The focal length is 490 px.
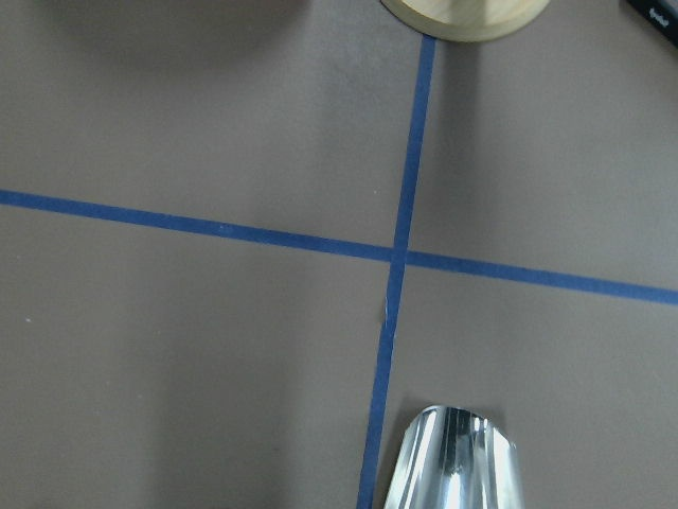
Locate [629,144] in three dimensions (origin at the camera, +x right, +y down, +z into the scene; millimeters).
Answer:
(206, -77, 348)

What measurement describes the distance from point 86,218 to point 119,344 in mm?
88

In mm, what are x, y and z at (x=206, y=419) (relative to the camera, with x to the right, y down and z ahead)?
(-89, 111, 326)

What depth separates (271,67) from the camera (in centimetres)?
34.6

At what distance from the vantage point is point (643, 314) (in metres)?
0.34

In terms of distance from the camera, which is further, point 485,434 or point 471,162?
point 471,162

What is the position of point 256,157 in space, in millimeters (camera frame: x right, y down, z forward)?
(-58, -66, 341)

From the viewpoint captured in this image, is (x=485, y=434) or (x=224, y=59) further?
(x=224, y=59)

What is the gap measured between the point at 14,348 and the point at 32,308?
0.03 metres

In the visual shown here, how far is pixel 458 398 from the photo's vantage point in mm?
331

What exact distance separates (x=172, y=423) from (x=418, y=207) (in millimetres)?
221

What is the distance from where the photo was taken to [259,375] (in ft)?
1.08

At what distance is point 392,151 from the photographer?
34.3 centimetres

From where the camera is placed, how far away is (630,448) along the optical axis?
1.085 feet

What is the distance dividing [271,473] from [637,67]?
0.38 metres

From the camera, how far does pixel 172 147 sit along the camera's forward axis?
0.34 meters

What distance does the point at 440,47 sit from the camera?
13.80 inches

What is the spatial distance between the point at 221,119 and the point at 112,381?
0.19 meters

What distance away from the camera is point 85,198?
13.21 inches

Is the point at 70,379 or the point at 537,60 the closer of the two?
the point at 70,379

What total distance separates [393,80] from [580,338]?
22.2 centimetres
